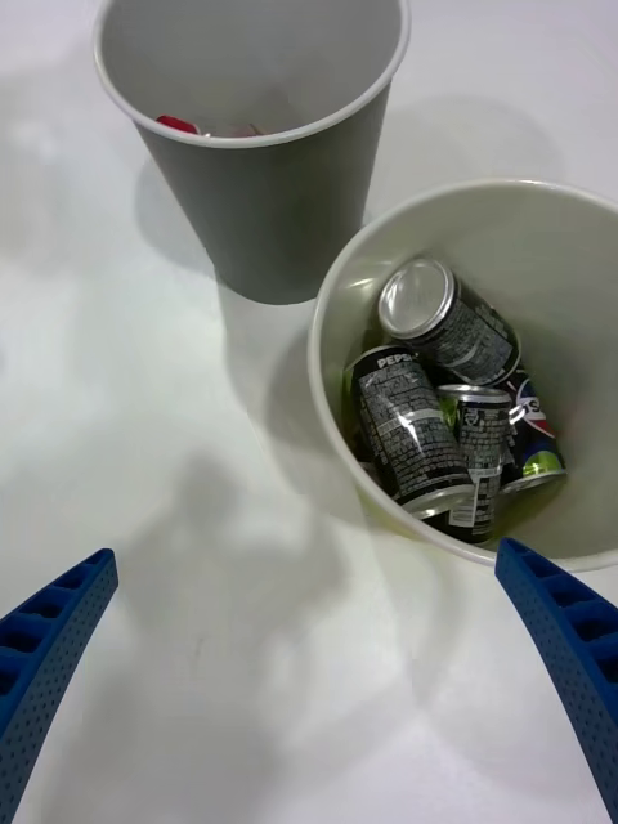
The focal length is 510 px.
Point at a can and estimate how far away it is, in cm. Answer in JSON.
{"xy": [425, 307], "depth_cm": 30.9}
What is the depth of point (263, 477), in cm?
45.9
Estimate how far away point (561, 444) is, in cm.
37.6
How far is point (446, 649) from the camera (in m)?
0.409
